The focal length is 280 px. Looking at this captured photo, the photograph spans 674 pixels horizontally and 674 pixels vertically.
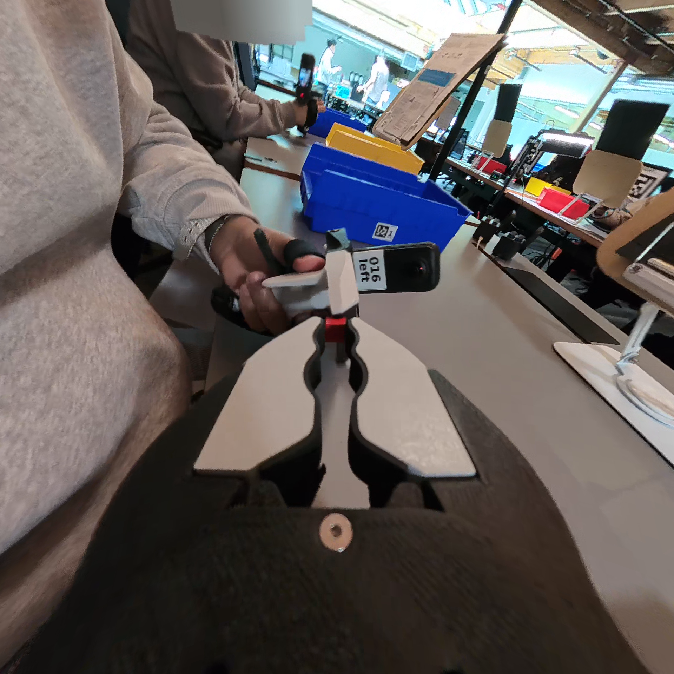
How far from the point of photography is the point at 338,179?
0.439 m

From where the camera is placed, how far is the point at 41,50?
16.2 centimetres

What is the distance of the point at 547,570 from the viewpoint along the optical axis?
50 mm

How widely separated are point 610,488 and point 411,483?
33.0 centimetres

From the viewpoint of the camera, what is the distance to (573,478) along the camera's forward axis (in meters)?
0.261

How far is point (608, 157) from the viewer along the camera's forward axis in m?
1.557

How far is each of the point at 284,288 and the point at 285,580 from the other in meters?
0.189

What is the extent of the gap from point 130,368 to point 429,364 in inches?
11.07

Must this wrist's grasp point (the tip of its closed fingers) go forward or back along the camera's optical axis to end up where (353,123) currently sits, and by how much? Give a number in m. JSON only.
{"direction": "forward", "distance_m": 1.121}

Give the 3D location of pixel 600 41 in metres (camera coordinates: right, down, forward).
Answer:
(4.464, -5.017, 4.797)

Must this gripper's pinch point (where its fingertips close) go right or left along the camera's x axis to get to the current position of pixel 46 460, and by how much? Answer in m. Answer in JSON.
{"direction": "left", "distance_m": 0.146}

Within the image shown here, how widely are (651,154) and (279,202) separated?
25.387ft

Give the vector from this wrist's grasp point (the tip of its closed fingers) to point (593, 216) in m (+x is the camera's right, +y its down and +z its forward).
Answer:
(1.777, -0.827, 1.810)

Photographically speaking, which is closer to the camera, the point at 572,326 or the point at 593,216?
the point at 572,326

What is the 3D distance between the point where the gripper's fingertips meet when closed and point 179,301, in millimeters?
780

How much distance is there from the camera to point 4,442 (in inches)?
5.31

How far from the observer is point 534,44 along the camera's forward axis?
4984 millimetres

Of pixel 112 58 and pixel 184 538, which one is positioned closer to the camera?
pixel 184 538

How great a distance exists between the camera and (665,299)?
31.6cm

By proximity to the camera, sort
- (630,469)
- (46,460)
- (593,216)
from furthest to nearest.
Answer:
1. (593,216)
2. (630,469)
3. (46,460)

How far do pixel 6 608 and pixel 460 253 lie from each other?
2.478 ft

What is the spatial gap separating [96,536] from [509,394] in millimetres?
367

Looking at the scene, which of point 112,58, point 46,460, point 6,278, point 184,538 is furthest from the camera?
point 112,58

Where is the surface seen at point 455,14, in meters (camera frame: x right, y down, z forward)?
(1.896, -5.155, 4.526)

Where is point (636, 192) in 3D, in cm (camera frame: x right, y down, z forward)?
(232.7, -112.3, 219.9)

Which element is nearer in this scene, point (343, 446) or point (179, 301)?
point (343, 446)

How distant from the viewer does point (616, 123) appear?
1469 mm
